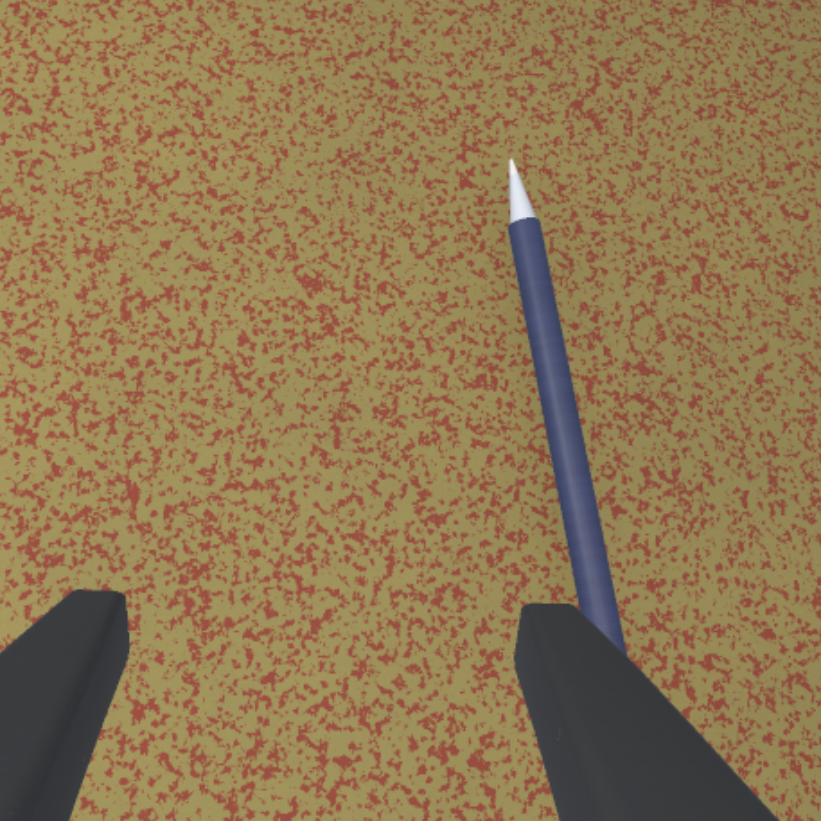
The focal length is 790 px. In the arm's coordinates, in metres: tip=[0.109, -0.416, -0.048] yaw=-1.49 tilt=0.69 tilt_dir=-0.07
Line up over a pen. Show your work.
Pen: at (561, 419)
Where the gripper would land if lowered vertically: (295, 625)
Gap right in the picture ≈ 0.058 m
Gap up in the picture ≈ 0.046 m
Picture right, in the arm's axes = (cos(yaw), sin(yaw)) = (cos(-1.49), sin(-1.49)) = (0.081, -0.997)
Picture up, in the arm's axes = (-sin(yaw), cos(yaw)) = (0.997, 0.081)
Move = gap right · picture right + gap up · picture up = 0.058 · (0.081, -0.997) + 0.046 · (0.997, 0.081) = (0.051, -0.054) m
New position = tip + move = (0.109, -0.416) + (0.051, -0.054) = (0.160, -0.470) m
Length of the move = √(0.051² + (-0.054)²) = 0.074 m
Lined up already (within 0.02 m)? 0.074 ≥ 0.02, so no
